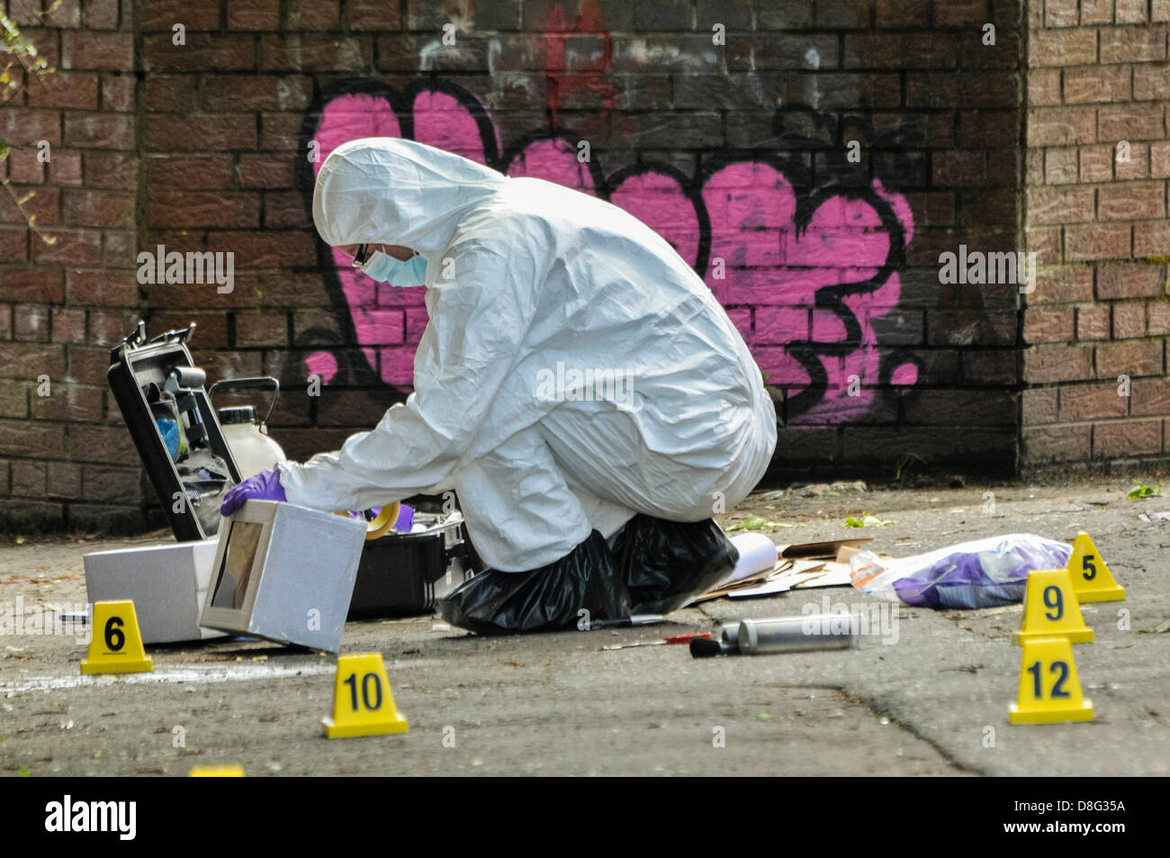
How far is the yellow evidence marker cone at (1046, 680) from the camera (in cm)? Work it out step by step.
Opposite edges: (1051, 636), (1051, 723)
True size ≈ 18.0 cm
Size in the image = 723 - 636 = 87 px
Focal length ≈ 2730 px
Depth = focal length × true size / size in the image = 2730 × 18.0 / 87 = 564.8 cm
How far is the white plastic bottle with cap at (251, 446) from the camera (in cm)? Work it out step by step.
Opposite edges: (229, 406), (259, 473)
True size ≈ 28.6 cm
Size in the image = √((259 - 229)² + (473 - 406)²) = 73 px
Depth = focal length × true size / size in the image = 2730 × 28.6 / 73 = 1069.6 cm
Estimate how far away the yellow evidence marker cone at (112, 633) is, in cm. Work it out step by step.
Opposite edges: (116, 600), (116, 675)
True size ≈ 21.5 cm
Size in the image = 675 - 600 = 75 px
Depth = focal length × true size / size in the image = 2730 × 21.5 / 75 = 782.6 cm
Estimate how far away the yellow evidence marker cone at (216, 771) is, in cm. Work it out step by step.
Opposite edges: (189, 771), (244, 770)
True size ≈ 9.8 cm
Size in the image = √((244 - 189)² + (771 - 770)²) = 55 px
Depth = focal length × true size / size in the image = 2730 × 9.8 / 55 = 486.4 cm
